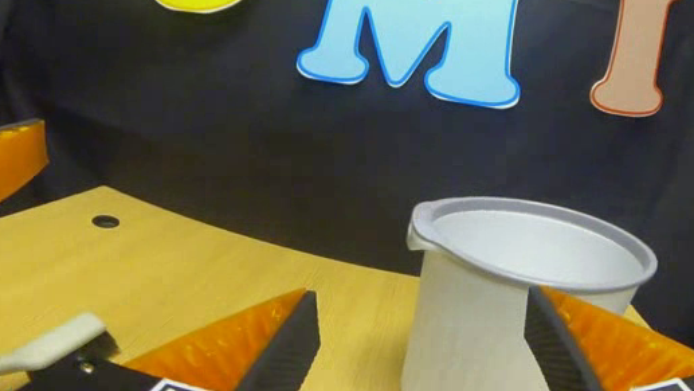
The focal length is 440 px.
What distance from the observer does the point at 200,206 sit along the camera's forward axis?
0.786m

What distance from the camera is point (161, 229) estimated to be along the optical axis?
2.464ft

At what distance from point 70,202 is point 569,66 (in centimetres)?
95.0

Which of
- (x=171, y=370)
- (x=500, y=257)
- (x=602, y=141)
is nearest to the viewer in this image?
(x=171, y=370)

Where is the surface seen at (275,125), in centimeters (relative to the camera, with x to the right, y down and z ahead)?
(-12.0, -12.7, 70.0)

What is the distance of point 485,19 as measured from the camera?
564 mm

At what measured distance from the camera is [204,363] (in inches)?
4.01

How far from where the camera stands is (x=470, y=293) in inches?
11.75

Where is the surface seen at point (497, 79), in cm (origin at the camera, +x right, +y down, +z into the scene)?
(22.5, -19.4, 59.3)

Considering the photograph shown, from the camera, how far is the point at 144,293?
0.544 m

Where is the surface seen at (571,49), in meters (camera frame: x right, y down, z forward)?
(0.342, -0.246, 0.554)

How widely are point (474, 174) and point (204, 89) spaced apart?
1.598 ft

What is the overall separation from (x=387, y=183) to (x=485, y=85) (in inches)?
9.31

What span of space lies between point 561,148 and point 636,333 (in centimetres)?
58.8

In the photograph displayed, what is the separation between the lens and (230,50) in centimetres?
67.3

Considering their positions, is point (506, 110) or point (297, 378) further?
point (506, 110)

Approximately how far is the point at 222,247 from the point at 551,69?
64.4 centimetres

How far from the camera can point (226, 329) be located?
0.122 m

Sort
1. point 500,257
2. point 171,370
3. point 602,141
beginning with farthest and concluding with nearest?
point 602,141, point 500,257, point 171,370

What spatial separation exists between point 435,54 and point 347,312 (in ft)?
1.505

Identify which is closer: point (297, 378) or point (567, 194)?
point (297, 378)

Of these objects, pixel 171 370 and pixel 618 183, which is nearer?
pixel 171 370

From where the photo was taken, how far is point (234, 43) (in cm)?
66.8
